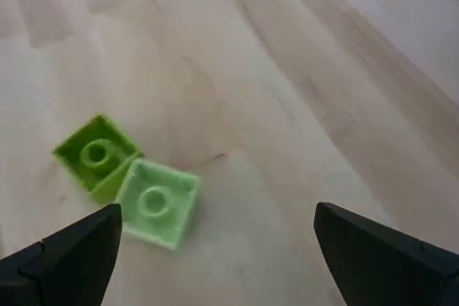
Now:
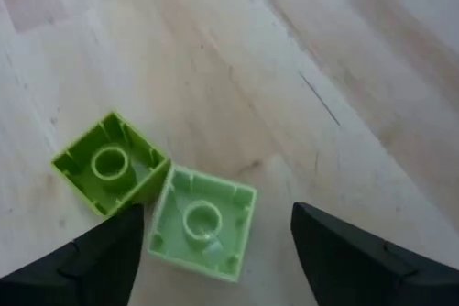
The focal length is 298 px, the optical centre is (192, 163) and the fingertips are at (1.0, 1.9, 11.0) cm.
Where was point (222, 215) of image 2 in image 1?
[170, 198]
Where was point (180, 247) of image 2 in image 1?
[140, 221]
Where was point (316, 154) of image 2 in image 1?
[273, 148]
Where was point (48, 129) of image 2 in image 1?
[54, 126]
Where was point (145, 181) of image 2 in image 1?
[120, 168]
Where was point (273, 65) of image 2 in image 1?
[243, 73]
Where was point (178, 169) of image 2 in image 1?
[138, 162]
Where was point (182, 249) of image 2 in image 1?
[141, 222]
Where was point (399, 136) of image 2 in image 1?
[349, 135]
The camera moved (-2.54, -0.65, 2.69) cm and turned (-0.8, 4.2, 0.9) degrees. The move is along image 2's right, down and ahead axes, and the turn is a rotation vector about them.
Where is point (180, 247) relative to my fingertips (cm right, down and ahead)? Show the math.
In image 1: (140, 221)
Lens distortion: small
Corrected for the turn = (140, 221) rotated by (0.8, -4.2, -0.9) degrees = (118, 219)
Disparity in x = 118 - 180 = -62 px
Pixels from centre = 118 - 192 = -74 px
Depth = (focal length * move right - pixels from centre * move ahead) / disparity = (298 * (-2.54) - (-74) * 2.69) / (-62) = (-756.92 - (-199.06)) / (-62) = -557.86 / (-62) = 9.0 cm
Right of the camera = (x - centre x) * depth / focal length = (180 - 192) * 9.0 / 298 = -0.4 cm
Down from the camera = (y - centre y) * depth / focal length = (247 - 163) * 9.0 / 298 = 2.5 cm
From the fingertips = (right, down, depth) - fingertips = (-0.4, 2.5, 9.0) - (1.0, 1.9, 11.0) = (-1.4, 0.6, -2.0) cm
If I closed now, would that point be between the fingertips? yes
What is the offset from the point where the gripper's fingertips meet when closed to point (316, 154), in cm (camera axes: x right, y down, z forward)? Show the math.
In image 1: (273, 148)
Lens distortion: small
Corrected for the turn = (273, 148) rotated by (0.8, -4.2, -0.9) degrees = (250, 143)
Disparity in x = 250 - 316 = -66 px
Pixels from centre = 250 - 192 = 58 px
Depth = (focal length * move right - pixels from centre * move ahead) / disparity = (298 * (-2.54) - 58 * 2.69) / (-66) = (-756.92 - 156.02) / (-66) = -912.94 / (-66) = 13.8 cm
Right of the camera = (x - centre x) * depth / focal length = (316 - 192) * 13.8 / 298 = 5.7 cm
Down from the camera = (y - centre y) * depth / focal length = (154 - 163) * 13.8 / 298 = -0.4 cm
From the fingertips = (right, down, depth) - fingertips = (5.7, -0.4, 13.8) - (1.0, 1.9, 11.0) = (4.7, -2.3, 2.8) cm
If I closed now, would that point be between the fingertips? no
